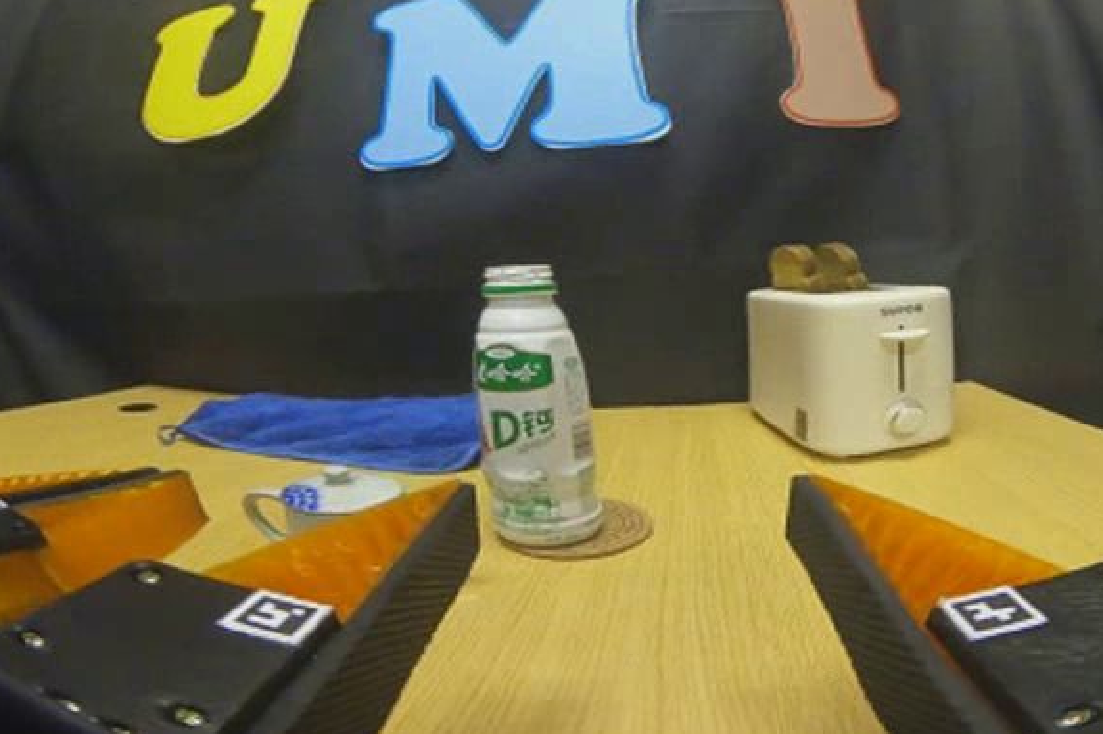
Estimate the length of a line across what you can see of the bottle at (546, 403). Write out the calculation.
True size ≈ 5.7 cm
Edge pixels: (478, 415), (590, 397)
Apparent size = √((590 - 478)² + (415 - 397)²) = 113 px
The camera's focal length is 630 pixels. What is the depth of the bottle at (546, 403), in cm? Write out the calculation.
Depth = focal length × true size / apparent size = 630 × 5.7 / 113 = 31.8 cm
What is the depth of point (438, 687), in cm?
18.3
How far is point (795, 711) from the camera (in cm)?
15.6
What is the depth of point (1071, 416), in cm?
56.2
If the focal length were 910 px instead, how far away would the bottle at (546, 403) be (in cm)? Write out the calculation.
Depth = focal length × true size / apparent size = 910 × 5.7 / 113 = 45.9 cm
